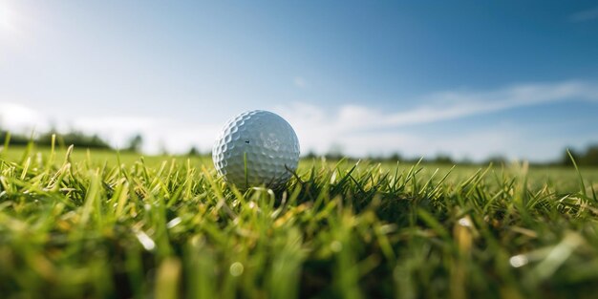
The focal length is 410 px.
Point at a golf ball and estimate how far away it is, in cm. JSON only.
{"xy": [256, 150], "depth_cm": 20.1}
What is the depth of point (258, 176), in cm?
19.9
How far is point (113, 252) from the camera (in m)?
0.115
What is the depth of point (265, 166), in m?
0.199
